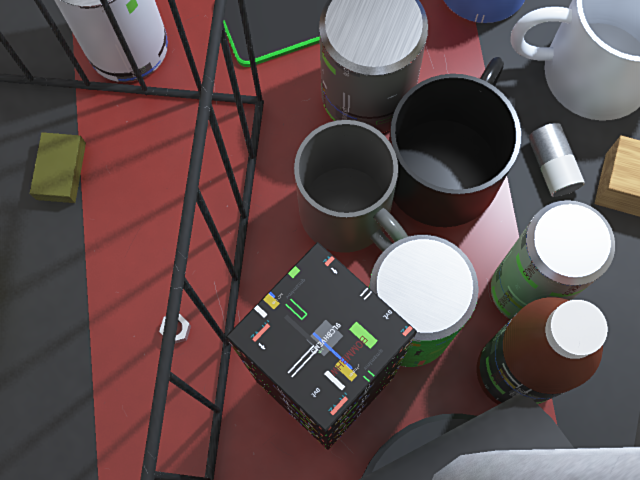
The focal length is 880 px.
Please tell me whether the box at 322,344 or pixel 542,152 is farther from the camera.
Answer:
Pixel 542,152.
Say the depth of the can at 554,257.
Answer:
Around 20.5 inches.
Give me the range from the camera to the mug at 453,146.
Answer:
Around 26.8 inches.
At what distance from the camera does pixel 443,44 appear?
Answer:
Around 28.0 inches.
